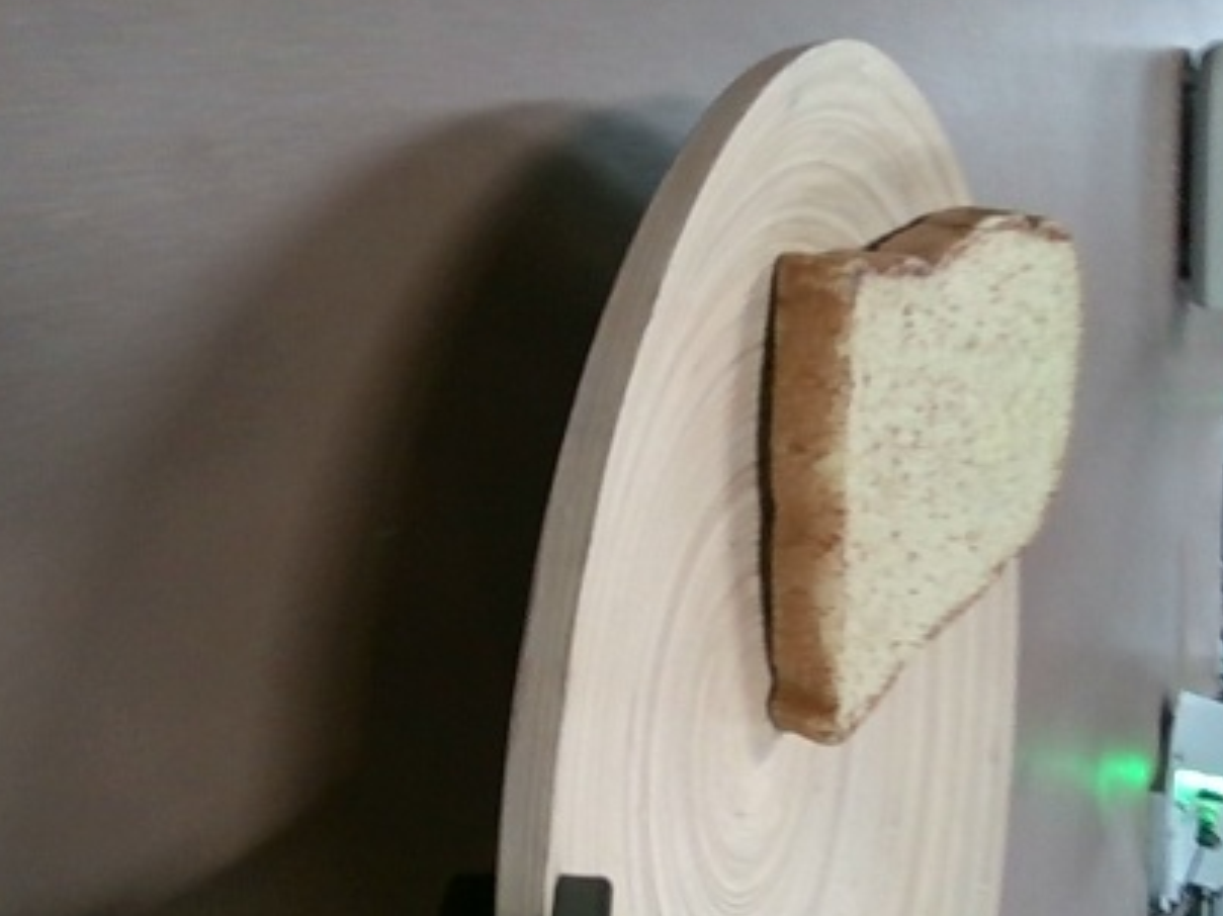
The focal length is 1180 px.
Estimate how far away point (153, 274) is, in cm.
15.5
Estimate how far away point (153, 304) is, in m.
0.15
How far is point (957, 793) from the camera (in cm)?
35.5
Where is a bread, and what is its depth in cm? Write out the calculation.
Location: (921, 459)
Endpoints: (921, 216), (921, 647)
Span in the image = 647 - 216 = 431 px
True span ~ 10.4 cm
Depth = focal length * true span / span in the image = 1180 * 10.4 / 431 = 28.5 cm
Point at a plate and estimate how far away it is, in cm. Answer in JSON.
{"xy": [681, 717], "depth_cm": 23.0}
